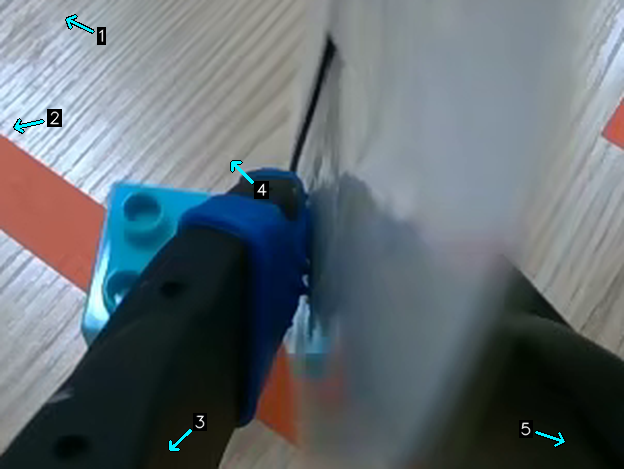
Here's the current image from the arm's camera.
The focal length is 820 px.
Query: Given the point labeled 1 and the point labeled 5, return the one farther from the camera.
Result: the point labeled 1
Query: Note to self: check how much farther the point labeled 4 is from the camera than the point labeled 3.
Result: ~0.132 meters
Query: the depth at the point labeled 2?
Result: ~0.214 meters
